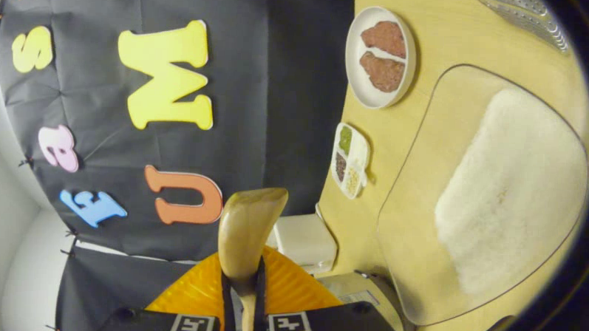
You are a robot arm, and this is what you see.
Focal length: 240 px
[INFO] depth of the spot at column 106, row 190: 73.0 cm
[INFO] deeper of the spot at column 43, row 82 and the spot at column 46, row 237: the spot at column 46, row 237
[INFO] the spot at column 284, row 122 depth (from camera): 67.7 cm
